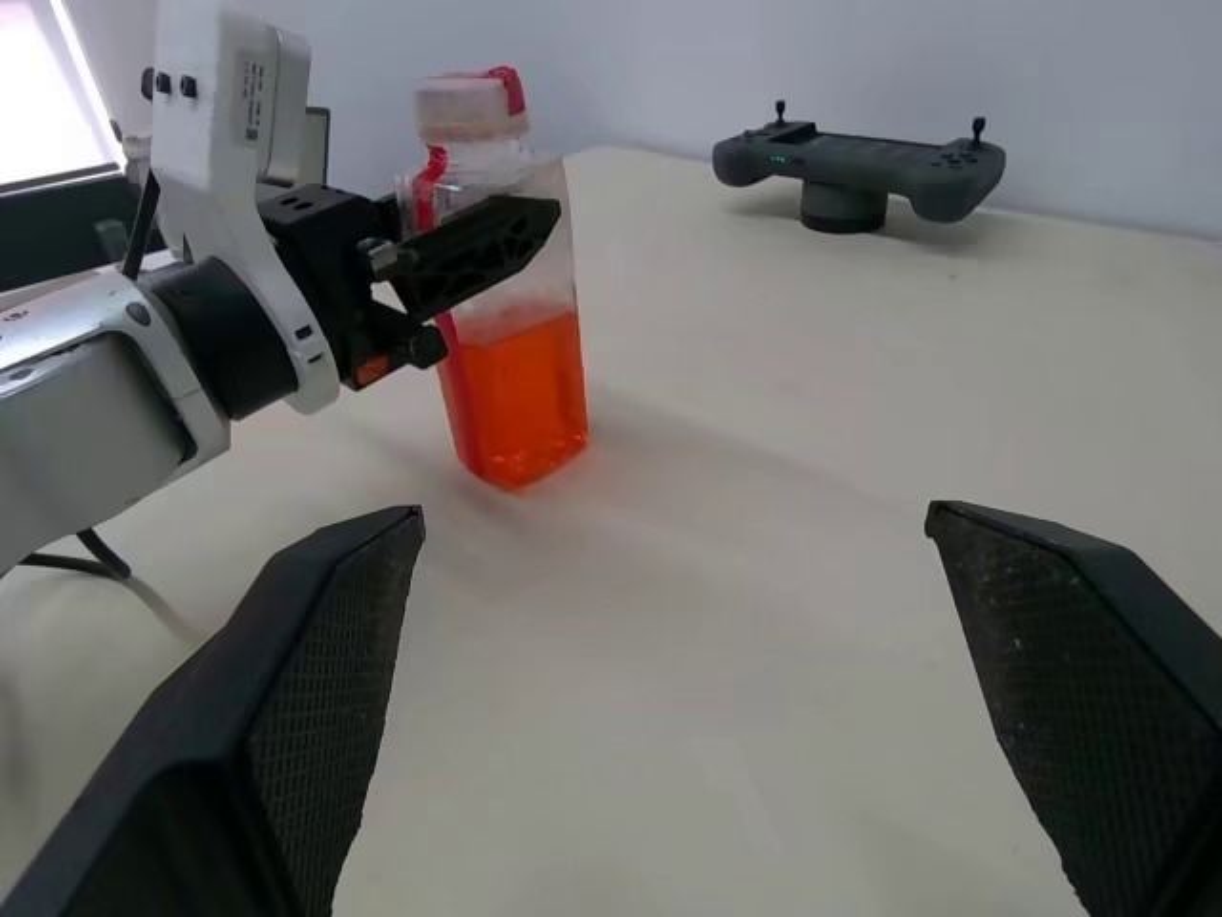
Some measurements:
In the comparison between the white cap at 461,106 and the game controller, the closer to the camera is the white cap.
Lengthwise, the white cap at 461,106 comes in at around 3.5 centimetres.
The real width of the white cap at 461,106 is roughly 2.0 centimetres.
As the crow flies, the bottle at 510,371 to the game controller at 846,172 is 35.3 centimetres.
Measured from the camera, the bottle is 29.6 centimetres away.
